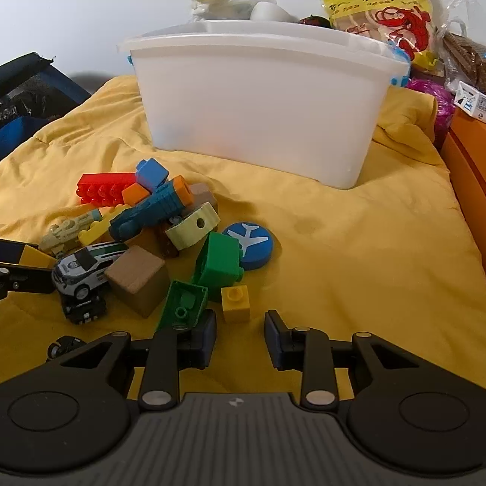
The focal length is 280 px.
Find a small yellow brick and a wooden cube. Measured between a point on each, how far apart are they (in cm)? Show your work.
Small yellow brick: at (235, 303), depth ~ 15.5 cm
Wooden cube: at (138, 280), depth ~ 15.5 cm
Gap across the image ~ 5.8 cm
Depth gap = 15.5 - 15.5 = 0.0 cm
Total distance = sqrt(gap across the image**2 + depth gap**2) = sqrt(5.8**2 + 0.0**2) = 5.8 cm
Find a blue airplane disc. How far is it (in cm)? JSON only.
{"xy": [251, 245], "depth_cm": 19.7}
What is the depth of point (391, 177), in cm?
26.8
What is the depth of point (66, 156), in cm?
29.0
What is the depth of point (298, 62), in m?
0.17
